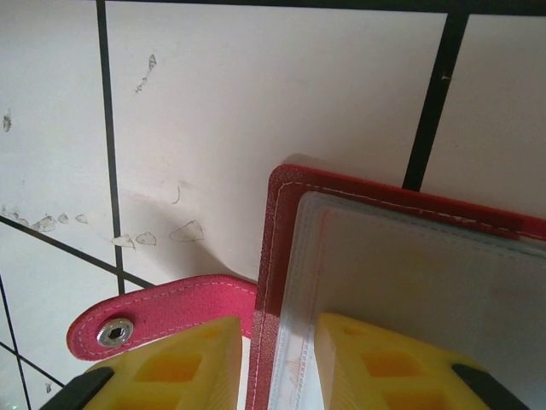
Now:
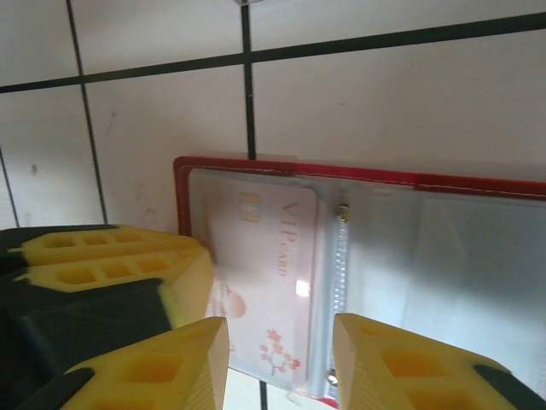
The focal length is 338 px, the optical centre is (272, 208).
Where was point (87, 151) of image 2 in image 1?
[97, 114]
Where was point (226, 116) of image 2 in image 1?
[379, 106]
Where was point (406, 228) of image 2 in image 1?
out of view
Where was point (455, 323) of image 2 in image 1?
out of view
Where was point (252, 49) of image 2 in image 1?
out of view
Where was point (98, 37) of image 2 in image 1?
out of view
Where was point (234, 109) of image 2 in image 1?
[399, 97]
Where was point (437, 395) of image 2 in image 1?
on the gripper
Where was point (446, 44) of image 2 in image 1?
out of view
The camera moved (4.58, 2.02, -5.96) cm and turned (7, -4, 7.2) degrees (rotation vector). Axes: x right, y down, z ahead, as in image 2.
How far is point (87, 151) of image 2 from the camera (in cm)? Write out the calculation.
In image 1: (97, 114)
Lens distortion: small
With the camera's turn undone = (97, 114) rotated by (-7, 4, -7.2) degrees = (122, 179)
Disparity in x = 122 − 87 = 35 px
Pixels from centre = 122 − 272 = -150 px
Depth = (focal length × move right − pixels from centre × move ahead) ÷ disparity = (338 × 4.58 − (-150) × (-5.96)) ÷ 35 = (1548.04 − 894) ÷ 35 = 654.04 ÷ 35 = 18.7 cm
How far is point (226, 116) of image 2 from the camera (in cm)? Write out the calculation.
In image 1: (379, 106)
Lens distortion: small
With the camera's turn undone = (379, 106) rotated by (-7, 4, -7.2) degrees = (391, 134)
Disparity in x = 391 − 226 = 165 px
Pixels from centre = 391 − 272 = 119 px
Depth = (focal length × move right − pixels from centre × move ahead) ÷ disparity = (338 × 4.58 − 119 × (-5.96)) ÷ 165 = (1548.04 − (-709.24)) ÷ 165 = 2257.28 ÷ 165 = 13.7 cm
